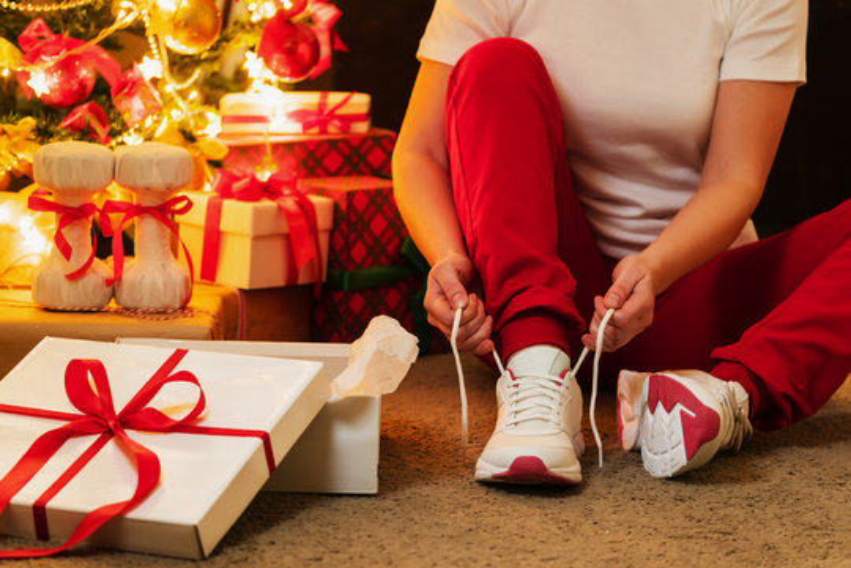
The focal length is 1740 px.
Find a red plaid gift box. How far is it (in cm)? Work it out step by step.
Pixel: (369, 264)
Edge pixels: (350, 175), (421, 351)
Span in pixels = sqrt((421 - 350)**2 + (351 - 175)**2) = 190 px
True span ~ 24.7 cm
Distance from the camera = focal length * true span / span in pixels = 1740 * 24.7 / 190 = 226.2 cm
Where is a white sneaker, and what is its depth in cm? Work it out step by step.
Pixel: (535, 422)
Edge pixels: (527, 482), (547, 346)
Span in pixels = sqrt((547 - 527)**2 + (482 - 346)**2) = 137 px
True span ~ 13.5 cm
Distance from the camera = focal length * true span / span in pixels = 1740 * 13.5 / 137 = 171.5 cm
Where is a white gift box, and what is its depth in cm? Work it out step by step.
Pixel: (327, 436)
Edge pixels: (122, 338), (377, 483)
Span in pixels = sqrt((377 - 122)**2 + (483 - 338)**2) = 293 px
True span ~ 28.2 cm
Distance from the camera = focal length * true span / span in pixels = 1740 * 28.2 / 293 = 167.5 cm
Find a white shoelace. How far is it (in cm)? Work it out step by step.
Pixel: (568, 377)
Edge pixels: (457, 373), (598, 381)
Span in pixels = sqrt((598 - 457)**2 + (381 - 373)**2) = 141 px
True span ~ 14.0 cm
Distance from the camera = focal length * true span / span in pixels = 1740 * 14.0 / 141 = 172.8 cm
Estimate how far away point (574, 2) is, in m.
1.954
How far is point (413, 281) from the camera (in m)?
2.313
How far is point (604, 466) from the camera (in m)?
1.790
